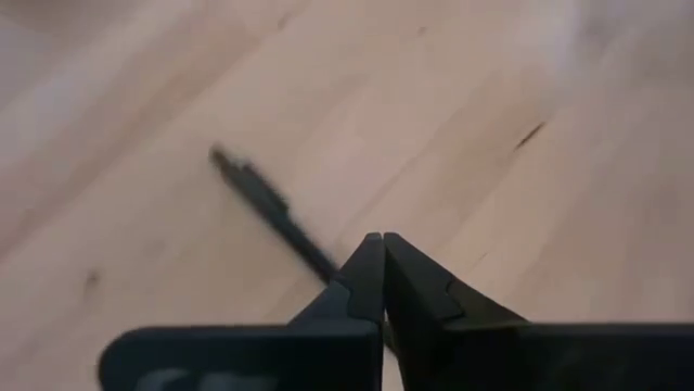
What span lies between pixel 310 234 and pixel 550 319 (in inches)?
5.87

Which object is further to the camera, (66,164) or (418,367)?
(66,164)

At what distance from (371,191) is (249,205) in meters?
0.060

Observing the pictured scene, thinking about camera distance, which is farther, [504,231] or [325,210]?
[504,231]

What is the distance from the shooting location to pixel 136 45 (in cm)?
15.6

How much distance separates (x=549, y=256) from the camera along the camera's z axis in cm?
20.5

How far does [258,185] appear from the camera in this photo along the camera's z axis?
0.165 meters

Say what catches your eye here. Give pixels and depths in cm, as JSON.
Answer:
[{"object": "black pen", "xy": [270, 215], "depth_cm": 16.5}]

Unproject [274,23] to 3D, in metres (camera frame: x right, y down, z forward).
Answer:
(-0.035, -0.084, 0.174)

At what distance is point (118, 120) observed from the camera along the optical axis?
5.99 inches

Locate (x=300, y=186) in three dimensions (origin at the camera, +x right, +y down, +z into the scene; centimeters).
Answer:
(-2.2, -0.3, 17.1)

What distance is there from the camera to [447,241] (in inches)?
7.43

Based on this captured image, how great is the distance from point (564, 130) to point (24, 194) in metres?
0.278

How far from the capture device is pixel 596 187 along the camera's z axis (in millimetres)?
219

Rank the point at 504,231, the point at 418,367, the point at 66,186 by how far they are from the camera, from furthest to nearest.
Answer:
the point at 504,231 → the point at 66,186 → the point at 418,367

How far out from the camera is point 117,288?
0.146 m

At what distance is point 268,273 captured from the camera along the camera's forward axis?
0.535 feet

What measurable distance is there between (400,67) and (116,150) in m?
0.143
